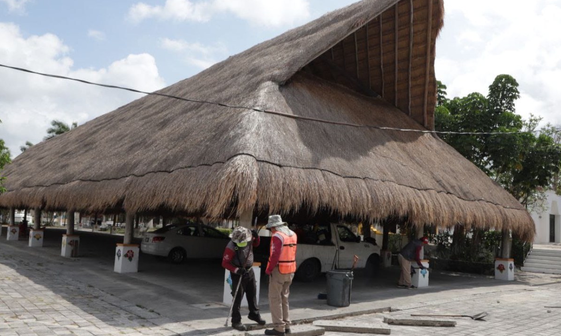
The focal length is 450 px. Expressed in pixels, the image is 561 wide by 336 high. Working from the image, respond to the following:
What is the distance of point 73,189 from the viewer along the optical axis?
13357mm

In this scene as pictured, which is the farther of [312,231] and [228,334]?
[312,231]

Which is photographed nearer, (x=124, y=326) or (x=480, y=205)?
(x=124, y=326)

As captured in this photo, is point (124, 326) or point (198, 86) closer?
point (124, 326)

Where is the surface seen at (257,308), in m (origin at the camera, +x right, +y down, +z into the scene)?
(-0.40, 2.39, 7.68)

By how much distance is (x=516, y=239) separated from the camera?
19.4 m

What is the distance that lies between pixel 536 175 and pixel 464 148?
10.0 feet

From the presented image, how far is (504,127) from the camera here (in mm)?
18684

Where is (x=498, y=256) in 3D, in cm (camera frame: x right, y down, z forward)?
(870, 353, 1809)

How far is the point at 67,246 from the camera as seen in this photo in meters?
16.5

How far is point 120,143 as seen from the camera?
15050 millimetres

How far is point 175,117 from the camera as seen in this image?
1426 centimetres

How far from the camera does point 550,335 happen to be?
7.76 meters

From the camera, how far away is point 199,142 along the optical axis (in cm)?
1051

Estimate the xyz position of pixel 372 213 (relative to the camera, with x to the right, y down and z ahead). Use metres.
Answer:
(2.13, 1.06, 10.46)

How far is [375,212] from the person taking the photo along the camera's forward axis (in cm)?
1046

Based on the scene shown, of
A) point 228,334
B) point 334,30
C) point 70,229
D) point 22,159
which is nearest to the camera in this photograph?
point 228,334

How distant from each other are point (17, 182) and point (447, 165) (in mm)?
17067

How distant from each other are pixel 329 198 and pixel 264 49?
34.2 ft

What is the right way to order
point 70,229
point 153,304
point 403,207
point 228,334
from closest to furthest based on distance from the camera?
point 228,334, point 153,304, point 403,207, point 70,229

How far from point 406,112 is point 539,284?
25.8 feet

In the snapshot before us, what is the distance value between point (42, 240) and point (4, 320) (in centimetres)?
1474

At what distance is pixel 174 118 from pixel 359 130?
18.8 feet
